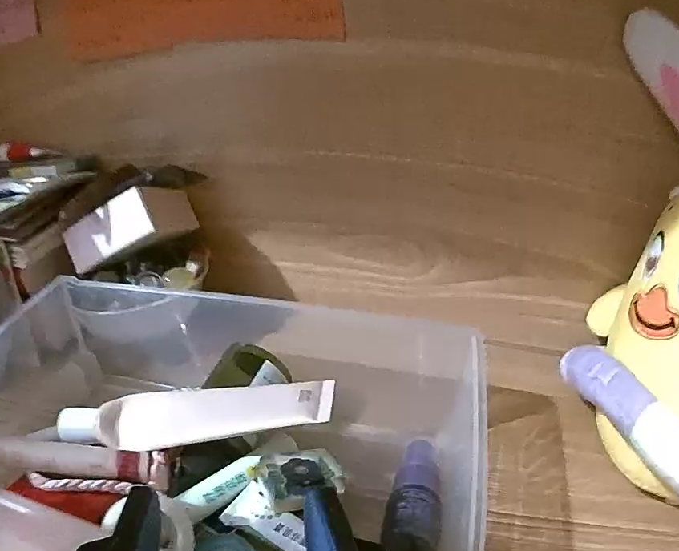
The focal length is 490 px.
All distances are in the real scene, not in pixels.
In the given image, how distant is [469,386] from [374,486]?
75 millimetres

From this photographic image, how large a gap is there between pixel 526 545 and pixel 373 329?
0.452ft

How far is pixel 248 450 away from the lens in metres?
0.229

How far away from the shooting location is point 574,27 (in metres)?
0.261

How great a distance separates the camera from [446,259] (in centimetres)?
35.1

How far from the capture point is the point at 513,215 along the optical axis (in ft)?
1.072

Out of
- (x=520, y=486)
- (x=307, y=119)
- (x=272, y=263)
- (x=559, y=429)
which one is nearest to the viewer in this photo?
(x=520, y=486)

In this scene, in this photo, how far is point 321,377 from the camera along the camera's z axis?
274 mm

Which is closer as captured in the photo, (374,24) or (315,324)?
(315,324)

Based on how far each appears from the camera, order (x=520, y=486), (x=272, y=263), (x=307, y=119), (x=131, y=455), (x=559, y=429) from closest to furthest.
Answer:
(x=131, y=455), (x=520, y=486), (x=559, y=429), (x=307, y=119), (x=272, y=263)

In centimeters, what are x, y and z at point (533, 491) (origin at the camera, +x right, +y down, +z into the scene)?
(11.5, 11.2, 24.4)

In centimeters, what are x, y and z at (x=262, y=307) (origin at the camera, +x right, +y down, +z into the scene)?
(-4.1, 1.7, 26.1)

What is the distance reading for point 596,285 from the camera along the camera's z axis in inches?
13.08

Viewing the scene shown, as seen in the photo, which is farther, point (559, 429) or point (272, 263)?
point (272, 263)

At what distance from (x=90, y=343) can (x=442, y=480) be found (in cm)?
24.1

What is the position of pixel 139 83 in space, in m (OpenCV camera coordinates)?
(-0.138, -0.150, 0.331)

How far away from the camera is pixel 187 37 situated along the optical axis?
311mm

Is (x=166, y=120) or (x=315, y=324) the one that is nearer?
(x=315, y=324)

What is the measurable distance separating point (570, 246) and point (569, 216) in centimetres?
2.1

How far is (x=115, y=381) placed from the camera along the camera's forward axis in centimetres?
30.7

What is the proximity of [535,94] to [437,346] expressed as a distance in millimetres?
178

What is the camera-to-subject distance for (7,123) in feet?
1.169
